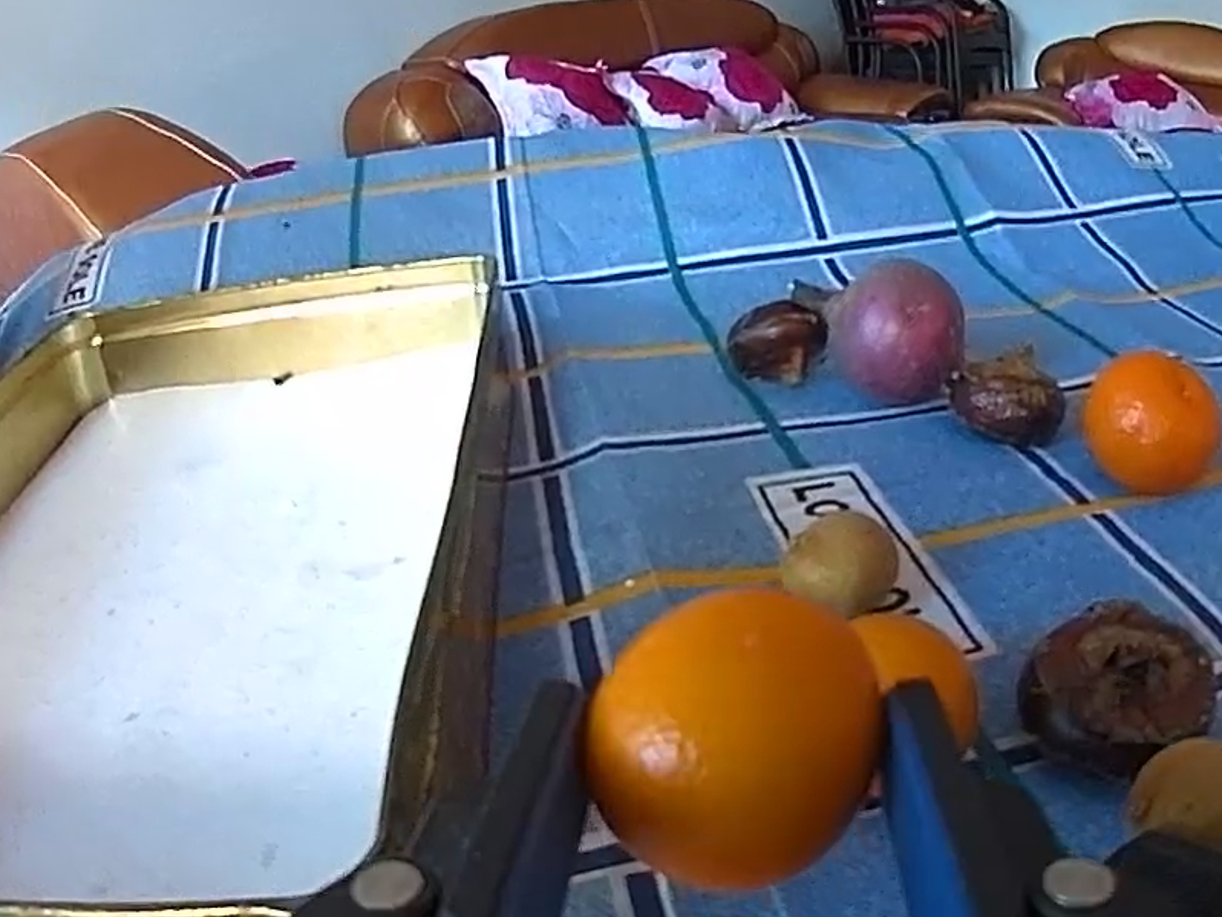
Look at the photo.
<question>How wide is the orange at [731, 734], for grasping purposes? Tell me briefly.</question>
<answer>0.035 m</answer>
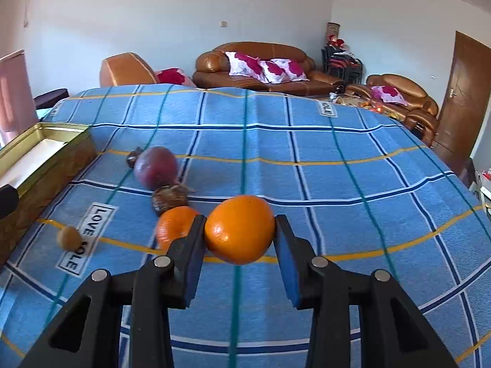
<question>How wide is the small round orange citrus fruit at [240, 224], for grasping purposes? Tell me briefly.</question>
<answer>0.034 m</answer>
